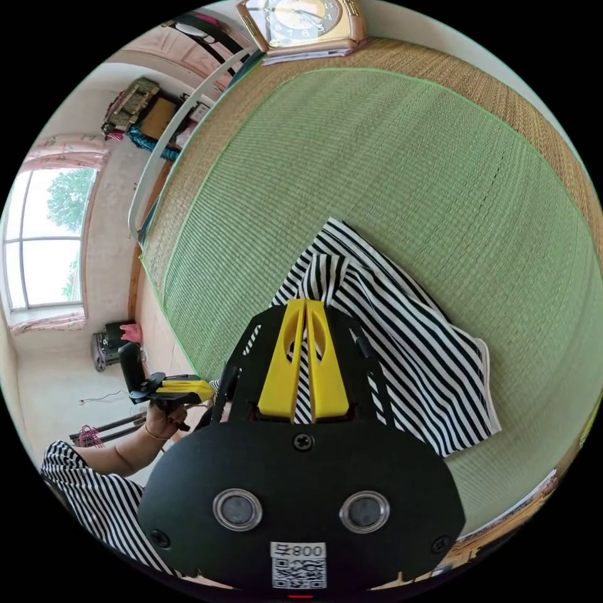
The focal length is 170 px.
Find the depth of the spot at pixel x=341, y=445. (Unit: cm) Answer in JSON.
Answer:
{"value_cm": 5}
